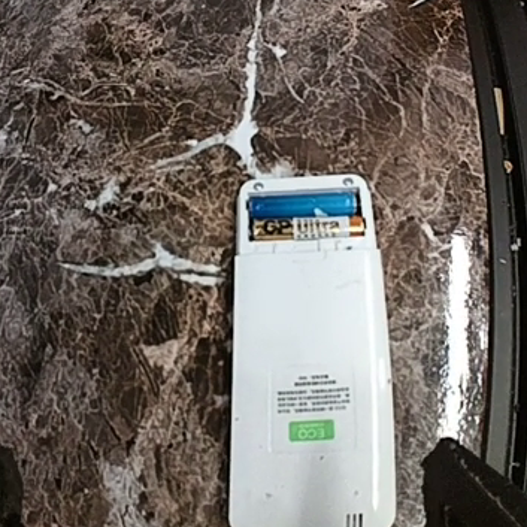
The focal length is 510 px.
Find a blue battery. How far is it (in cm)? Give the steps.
Location: (339, 203)
Edges: (248, 206), (357, 202)
Apparent size = sqrt((357 - 248)**2 + (206 - 202)**2) = 109 px
Actual size ~ 4.2 cm
Distance from the camera = focal length * actual size / apparent size = 510 * 4.2 / 109 = 19.7 cm
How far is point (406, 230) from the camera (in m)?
0.200
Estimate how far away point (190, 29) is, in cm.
27.7
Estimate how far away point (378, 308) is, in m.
0.171
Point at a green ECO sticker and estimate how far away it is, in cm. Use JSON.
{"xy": [303, 432], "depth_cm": 15.4}
